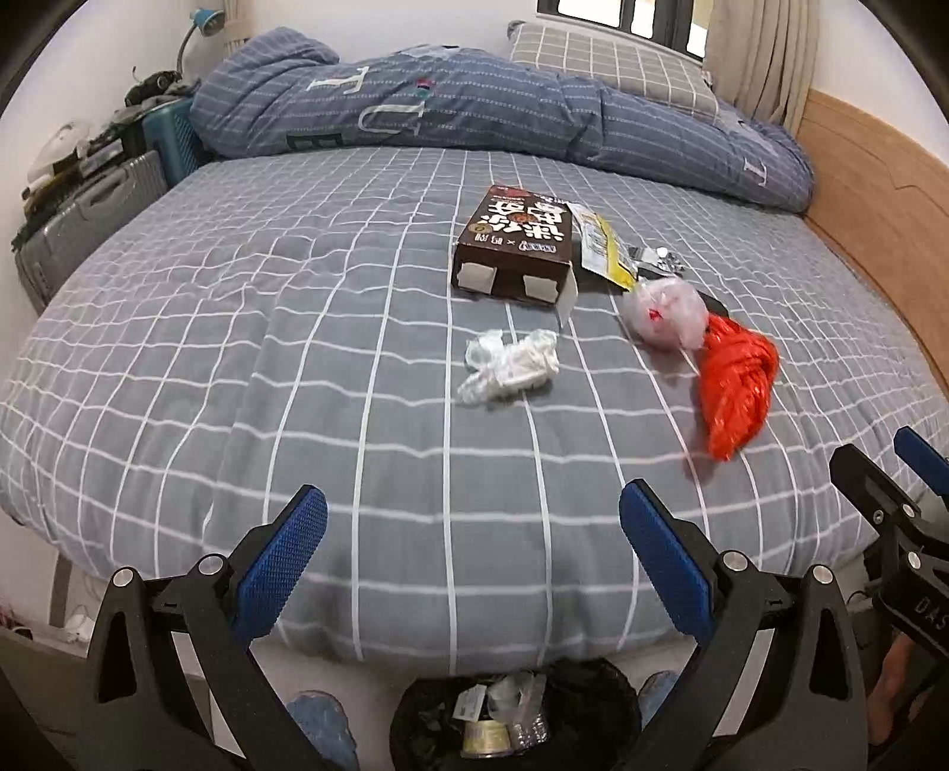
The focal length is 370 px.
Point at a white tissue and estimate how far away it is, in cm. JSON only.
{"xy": [515, 368], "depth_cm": 21.1}
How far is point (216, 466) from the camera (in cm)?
17.3
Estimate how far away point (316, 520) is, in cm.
10.5
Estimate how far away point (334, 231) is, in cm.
36.6
